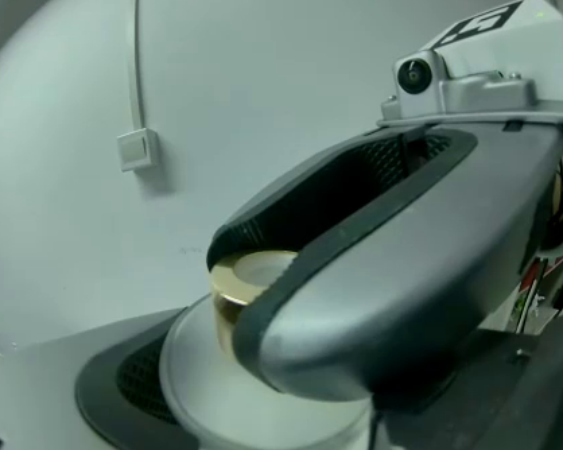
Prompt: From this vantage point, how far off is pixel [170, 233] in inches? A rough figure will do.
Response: Around 19 in

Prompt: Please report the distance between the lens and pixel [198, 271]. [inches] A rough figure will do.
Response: Around 20 in

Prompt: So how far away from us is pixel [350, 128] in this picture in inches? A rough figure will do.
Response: Around 17 in

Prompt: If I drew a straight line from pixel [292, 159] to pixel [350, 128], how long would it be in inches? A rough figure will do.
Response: Around 6 in

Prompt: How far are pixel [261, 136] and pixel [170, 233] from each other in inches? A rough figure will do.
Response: Around 13 in

